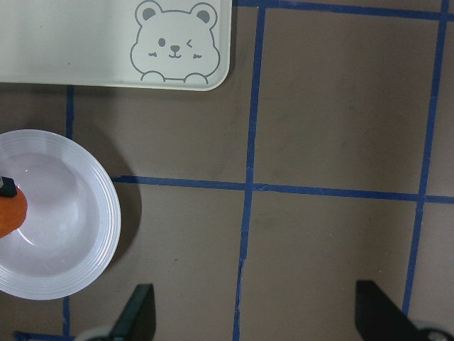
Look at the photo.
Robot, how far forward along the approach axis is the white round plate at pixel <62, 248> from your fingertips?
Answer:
Looks like 28.3 cm.
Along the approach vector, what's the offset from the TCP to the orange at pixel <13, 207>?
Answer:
I'd say 20.7 cm.
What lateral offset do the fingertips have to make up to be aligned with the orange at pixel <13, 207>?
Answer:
Best guess: 25.4 cm to the left.
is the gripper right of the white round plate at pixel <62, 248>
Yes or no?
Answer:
Yes.
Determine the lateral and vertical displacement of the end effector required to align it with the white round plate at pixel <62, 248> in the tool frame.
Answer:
The gripper should go 24.1 cm to the left and 7.4 cm down.
